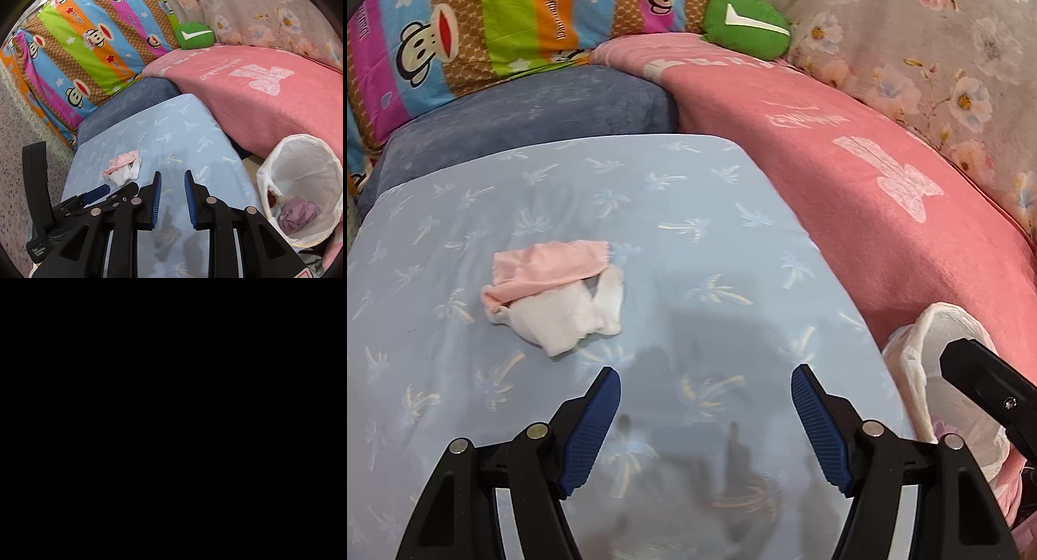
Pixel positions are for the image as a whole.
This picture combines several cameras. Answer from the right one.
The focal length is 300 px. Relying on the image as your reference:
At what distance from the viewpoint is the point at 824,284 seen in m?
0.30

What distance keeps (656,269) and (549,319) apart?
109 millimetres

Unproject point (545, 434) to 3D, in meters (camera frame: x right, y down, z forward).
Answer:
(-0.042, 0.043, 0.069)

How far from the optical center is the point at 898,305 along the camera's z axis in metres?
0.40

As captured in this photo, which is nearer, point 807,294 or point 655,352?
point 655,352

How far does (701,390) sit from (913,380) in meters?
0.21

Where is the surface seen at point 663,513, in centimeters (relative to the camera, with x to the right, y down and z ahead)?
(-2.1, 15.5, 15.5)

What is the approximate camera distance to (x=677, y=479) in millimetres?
172

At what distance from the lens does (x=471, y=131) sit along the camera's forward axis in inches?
16.31

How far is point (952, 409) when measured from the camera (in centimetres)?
31.7

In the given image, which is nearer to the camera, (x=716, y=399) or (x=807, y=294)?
(x=716, y=399)

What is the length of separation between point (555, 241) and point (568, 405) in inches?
8.53

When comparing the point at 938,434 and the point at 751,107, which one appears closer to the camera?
the point at 938,434

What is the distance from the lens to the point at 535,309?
212 millimetres

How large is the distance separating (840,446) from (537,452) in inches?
3.24

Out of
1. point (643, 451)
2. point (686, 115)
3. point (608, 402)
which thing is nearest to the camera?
point (608, 402)

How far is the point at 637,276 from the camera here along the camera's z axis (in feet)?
0.88

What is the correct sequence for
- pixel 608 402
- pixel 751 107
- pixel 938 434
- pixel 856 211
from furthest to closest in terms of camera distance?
pixel 751 107, pixel 856 211, pixel 938 434, pixel 608 402

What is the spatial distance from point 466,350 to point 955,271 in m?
0.59

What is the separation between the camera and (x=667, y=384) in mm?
213

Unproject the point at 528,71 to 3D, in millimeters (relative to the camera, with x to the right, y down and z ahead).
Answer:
(-499, -629, 640)

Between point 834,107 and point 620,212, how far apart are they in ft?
2.19

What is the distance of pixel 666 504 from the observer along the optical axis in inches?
6.27
